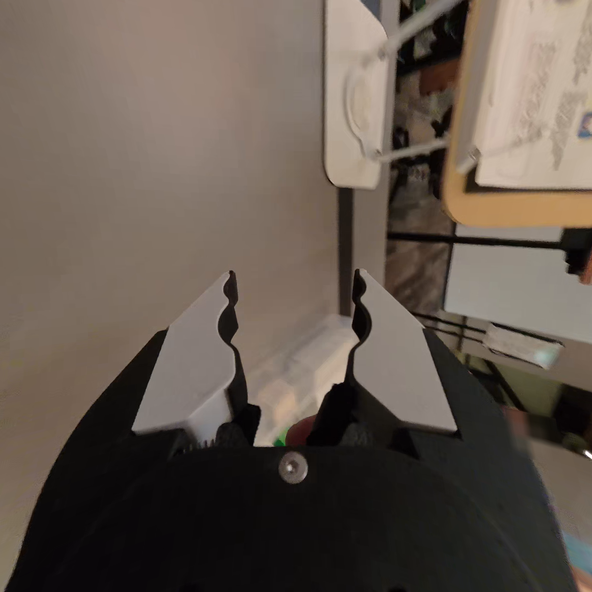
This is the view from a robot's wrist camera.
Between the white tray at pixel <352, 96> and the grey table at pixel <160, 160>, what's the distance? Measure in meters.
roughly 0.30m
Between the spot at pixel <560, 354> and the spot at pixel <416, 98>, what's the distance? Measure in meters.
roughly 5.80m
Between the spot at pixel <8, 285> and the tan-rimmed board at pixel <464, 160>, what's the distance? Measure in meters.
roughly 0.41m
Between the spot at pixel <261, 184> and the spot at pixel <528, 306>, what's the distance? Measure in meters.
roughly 4.78m
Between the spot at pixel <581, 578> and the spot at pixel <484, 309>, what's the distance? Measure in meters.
roughly 3.45m
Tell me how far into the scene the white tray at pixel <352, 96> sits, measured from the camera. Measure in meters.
roughly 0.36m
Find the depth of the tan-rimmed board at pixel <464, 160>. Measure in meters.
roughly 0.27m
